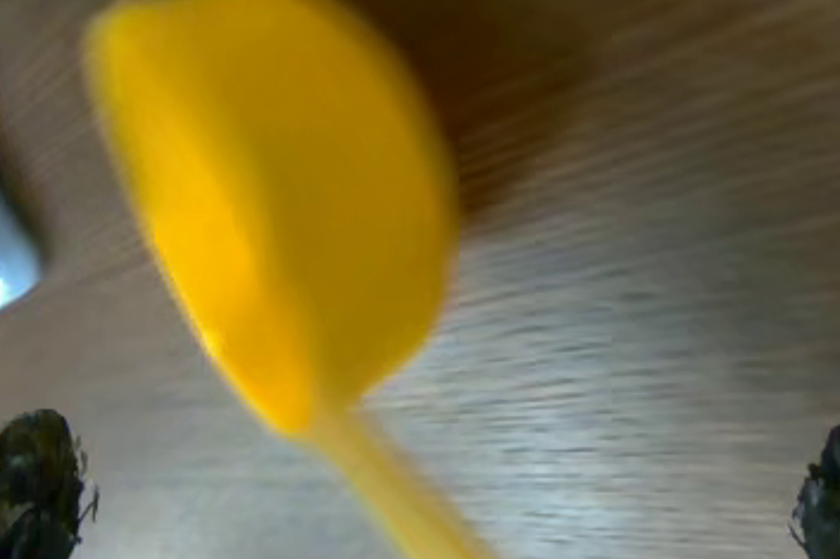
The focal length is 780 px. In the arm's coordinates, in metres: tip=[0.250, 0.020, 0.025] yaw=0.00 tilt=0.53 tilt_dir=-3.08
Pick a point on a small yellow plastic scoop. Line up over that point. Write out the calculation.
Small yellow plastic scoop: at (277, 151)
Going straight down, the gripper lands at: (574, 298)
Gap right in the image ≈ -0.031 m
Gap up in the image ≈ 0.031 m
Image right, in the arm's axes = (cos(yaw), sin(yaw)) = (cos(0.00), sin(0.00)) = (1.000, 0.000)
Image up, in the arm's axes = (-sin(yaw), cos(yaw)) = (0.000, 1.000)
Move = gap right × image right + gap up × image up = -0.031 × (1.000, 0.000) + 0.031 × (0.000, 1.000) = (-0.031, 0.031) m
Target = tip + move = (0.250, 0.020) + (-0.031, 0.031) = (0.219, 0.051) m
Distance to move = √((-0.031)² + 0.031²) = 0.044 m
Already lined up (within 0.02 m)? 0.044 ≥ 0.02, so no
